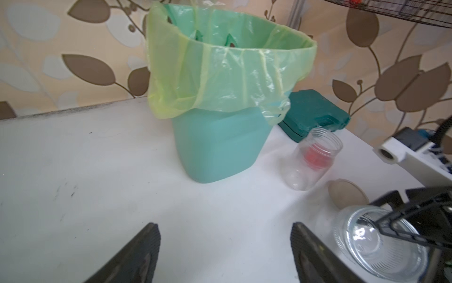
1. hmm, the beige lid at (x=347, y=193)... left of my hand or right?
right
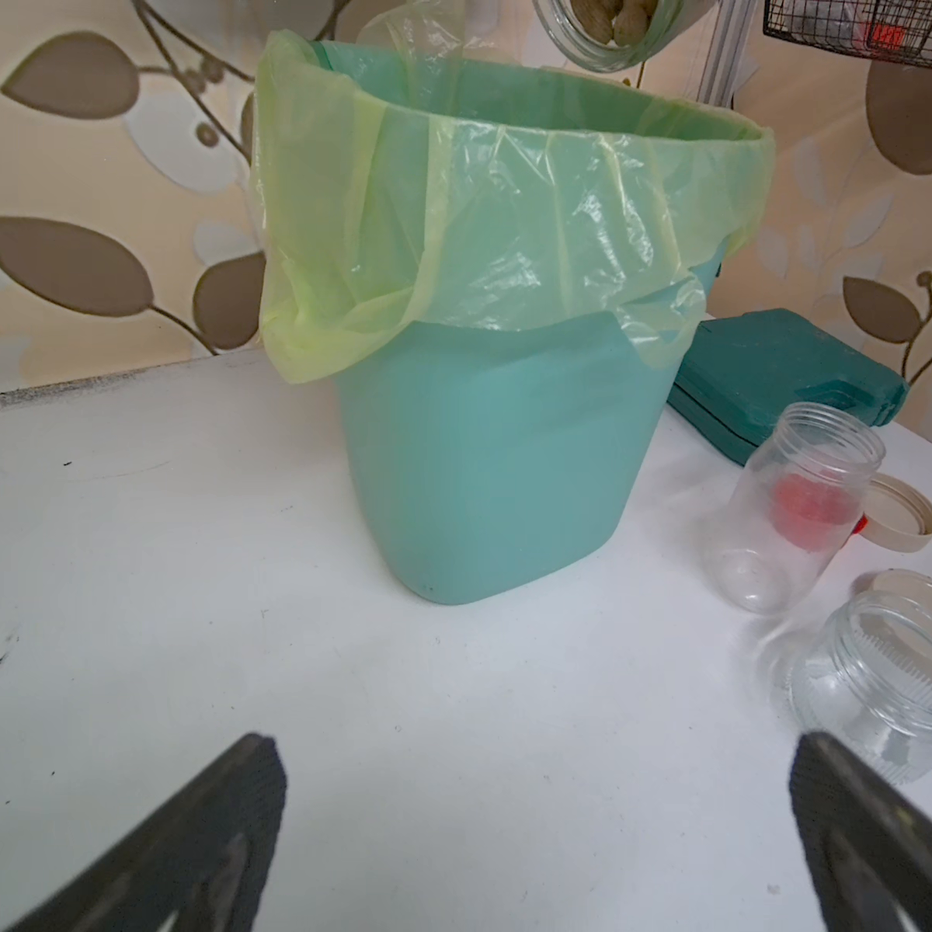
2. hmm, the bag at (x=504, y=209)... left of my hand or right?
left
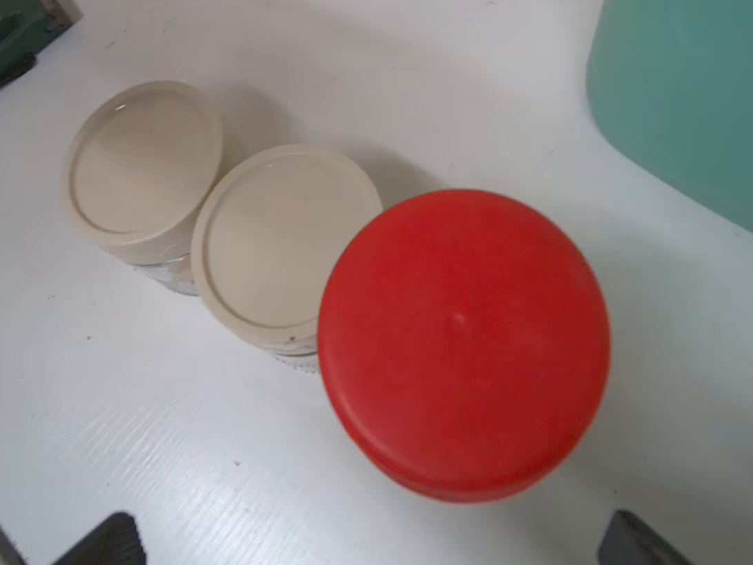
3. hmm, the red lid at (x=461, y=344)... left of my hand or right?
right
